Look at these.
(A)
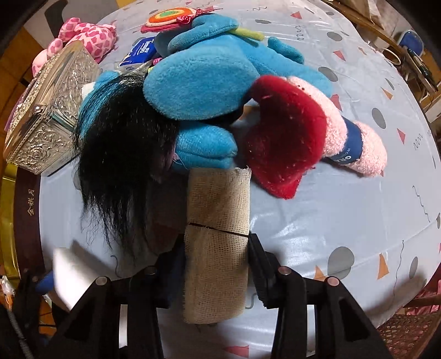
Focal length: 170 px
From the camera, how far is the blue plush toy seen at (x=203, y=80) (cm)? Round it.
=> It's 7 cm away.
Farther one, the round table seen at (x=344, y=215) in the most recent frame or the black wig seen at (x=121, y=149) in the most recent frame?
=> The round table, by depth.
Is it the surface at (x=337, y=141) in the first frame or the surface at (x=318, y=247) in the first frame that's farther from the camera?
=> The surface at (x=318, y=247) in the first frame is the farther one.
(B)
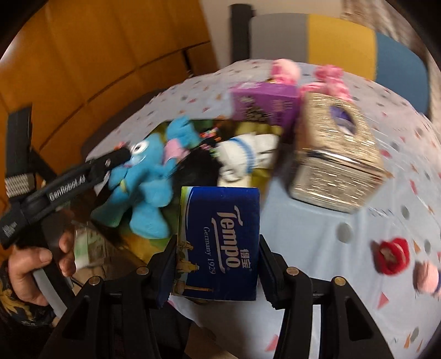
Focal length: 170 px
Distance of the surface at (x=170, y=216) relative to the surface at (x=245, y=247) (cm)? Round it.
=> Roughly 16 cm in a straight line.
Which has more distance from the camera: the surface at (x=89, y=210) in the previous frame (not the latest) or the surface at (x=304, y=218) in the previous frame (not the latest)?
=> Probably the surface at (x=89, y=210) in the previous frame (not the latest).
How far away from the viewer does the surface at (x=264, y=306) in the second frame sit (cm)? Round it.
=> Maybe 16 cm.
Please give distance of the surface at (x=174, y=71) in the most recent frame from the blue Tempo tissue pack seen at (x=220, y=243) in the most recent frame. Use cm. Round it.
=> Roughly 129 cm.
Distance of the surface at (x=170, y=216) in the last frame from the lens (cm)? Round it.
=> 24 cm.
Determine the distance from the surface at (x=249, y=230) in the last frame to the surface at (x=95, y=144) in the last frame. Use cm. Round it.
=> It comes to 78 cm.
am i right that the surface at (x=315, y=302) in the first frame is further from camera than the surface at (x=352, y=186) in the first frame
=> nope
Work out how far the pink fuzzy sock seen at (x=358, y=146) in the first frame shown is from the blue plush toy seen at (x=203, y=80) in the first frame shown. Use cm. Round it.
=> Close to 12 cm.
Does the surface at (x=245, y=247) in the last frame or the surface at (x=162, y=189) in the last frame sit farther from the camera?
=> The surface at (x=162, y=189) in the last frame is farther.
